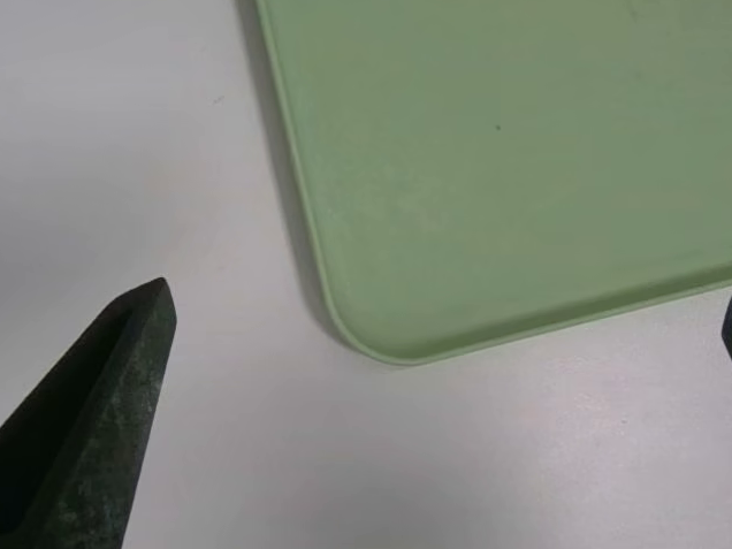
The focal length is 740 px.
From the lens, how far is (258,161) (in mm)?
301

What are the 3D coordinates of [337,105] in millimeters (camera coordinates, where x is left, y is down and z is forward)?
(11, -67, 304)

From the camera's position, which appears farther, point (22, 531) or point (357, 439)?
point (357, 439)

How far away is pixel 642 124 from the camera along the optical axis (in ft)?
1.07

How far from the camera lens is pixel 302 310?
0.30 meters

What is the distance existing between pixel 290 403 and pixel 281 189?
86 millimetres

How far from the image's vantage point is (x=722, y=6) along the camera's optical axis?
33.4cm

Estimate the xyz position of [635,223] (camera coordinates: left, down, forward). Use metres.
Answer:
(-0.119, -0.022, 0.325)

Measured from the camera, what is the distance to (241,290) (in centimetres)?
29.9

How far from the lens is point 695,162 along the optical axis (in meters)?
0.33

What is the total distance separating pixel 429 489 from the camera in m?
0.31

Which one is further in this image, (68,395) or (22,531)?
(68,395)

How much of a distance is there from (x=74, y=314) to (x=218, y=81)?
107 millimetres

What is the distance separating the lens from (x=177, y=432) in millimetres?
293

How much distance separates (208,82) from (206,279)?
0.08m

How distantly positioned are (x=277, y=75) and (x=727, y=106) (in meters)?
0.20

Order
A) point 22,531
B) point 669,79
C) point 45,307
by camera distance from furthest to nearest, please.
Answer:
point 669,79 → point 45,307 → point 22,531

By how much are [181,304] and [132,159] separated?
59 mm

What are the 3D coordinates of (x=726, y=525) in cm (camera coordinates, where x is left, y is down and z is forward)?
(-17.0, 11.8, 33.4)

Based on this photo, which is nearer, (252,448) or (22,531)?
(22,531)

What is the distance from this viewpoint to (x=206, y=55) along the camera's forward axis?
11.77 inches

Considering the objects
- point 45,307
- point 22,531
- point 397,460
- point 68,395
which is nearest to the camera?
point 22,531

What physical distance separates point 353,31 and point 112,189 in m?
0.11
